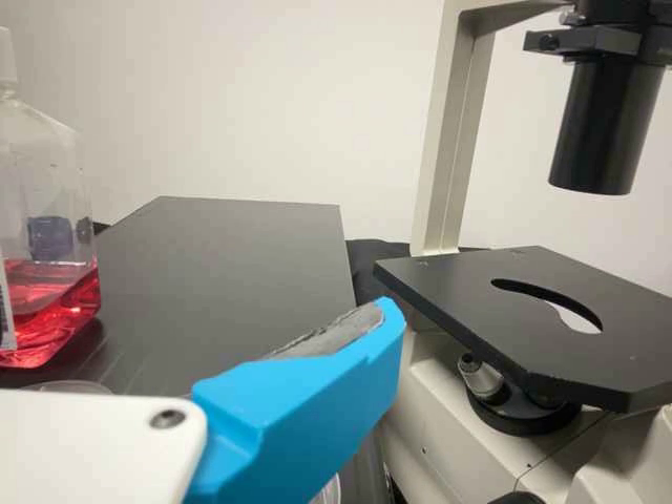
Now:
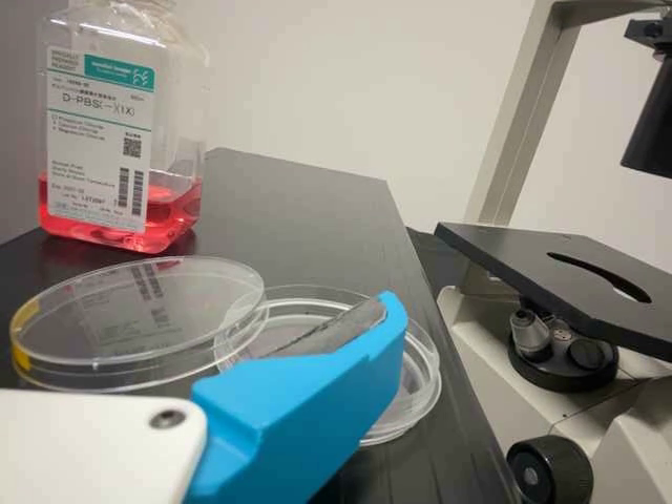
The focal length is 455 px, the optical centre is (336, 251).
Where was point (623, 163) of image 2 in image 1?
[550, 181]
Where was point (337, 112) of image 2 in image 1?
[291, 134]
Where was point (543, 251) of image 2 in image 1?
[488, 279]
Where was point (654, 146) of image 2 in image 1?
[577, 163]
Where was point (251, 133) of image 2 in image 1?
[207, 167]
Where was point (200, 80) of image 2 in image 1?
[63, 164]
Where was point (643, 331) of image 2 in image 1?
[586, 379]
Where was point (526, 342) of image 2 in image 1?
[479, 387]
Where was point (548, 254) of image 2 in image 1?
[492, 283]
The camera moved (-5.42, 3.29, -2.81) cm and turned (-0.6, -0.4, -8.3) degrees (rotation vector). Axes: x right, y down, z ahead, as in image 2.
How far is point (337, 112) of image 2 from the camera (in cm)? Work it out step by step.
In image 1: (291, 134)
Lens distortion: small
Without the rotation = (291, 134) rotated by (0.6, 0.4, 8.3) degrees = (312, 124)
Disparity in x = 312 - 337 = -25 px
Pixels from centre = 312 - 336 = -24 px
Depth = (focal length * move right - pixels from centre * move ahead) / disparity = (455 * (-5.42) - (-24) * (-2.81)) / (-25) = (-2466.1 - 67.44) / (-25) = -2533.54 / (-25) = 101.3 cm
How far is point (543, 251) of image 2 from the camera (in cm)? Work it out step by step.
In image 1: (488, 279)
Lens distortion: small
Without the rotation = (488, 279) rotated by (0.6, 0.4, 8.3) degrees = (486, 296)
Disparity in x = 486 - 543 = -57 px
Pixels from centre = 486 - 336 = 150 px
Depth = (focal length * move right - pixels from centre * move ahead) / disparity = (455 * (-5.42) - 150 * (-2.81)) / (-57) = (-2466.1 - (-421.5)) / (-57) = -2044.6 / (-57) = 35.9 cm
